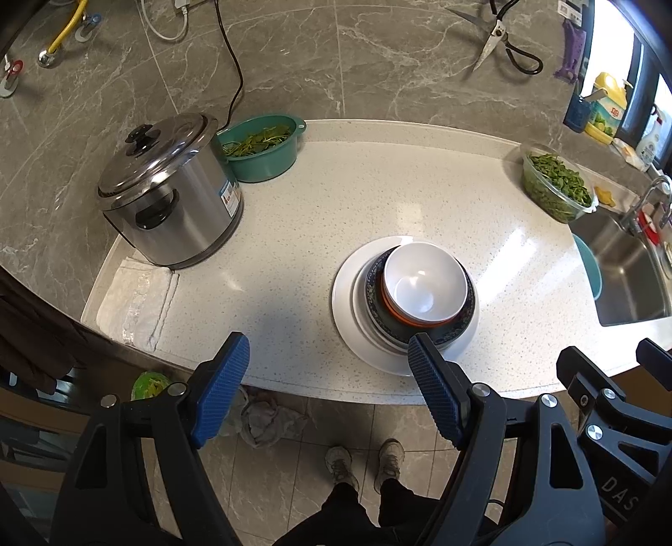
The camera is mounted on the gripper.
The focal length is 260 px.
**For this image, is the camera closer to point <236, 376> or not, when compared with point <327, 353>?**
Yes.

**How much distance separates the camera from point <297, 338>? Tell me briefly.**
372 mm or so.

**Depth ordering question: point <165, 125> in front of point <157, 178> relative to the camera?**
No.

**Which lies at a shorter distance from the camera: point <199, 386> or point <131, 188>? Tell me briefly.**
The nearer one is point <199, 386>.

**Distance, point <157, 178> to point <297, 338>? Tell me briefly.**
It comes to 309 mm.

